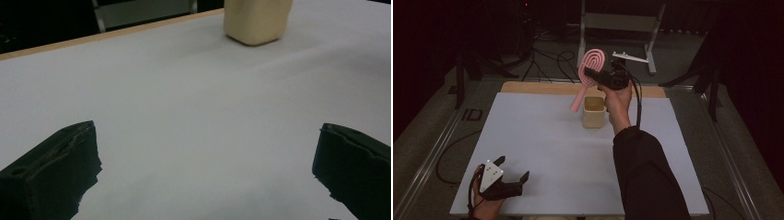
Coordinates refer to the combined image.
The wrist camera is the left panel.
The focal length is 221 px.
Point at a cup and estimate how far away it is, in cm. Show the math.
Position in the image: (258, 20)
Edges: (223, 22), (286, 22)
Size in pixels = 286 - 223 = 63 px
Physical size ≈ 9.8 cm
Distance = focal length × physical size / size in pixels = 221 × 9.8 / 63 = 34.4 cm
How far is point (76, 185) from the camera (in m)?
0.074
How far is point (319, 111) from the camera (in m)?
0.226
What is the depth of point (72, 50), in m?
0.376
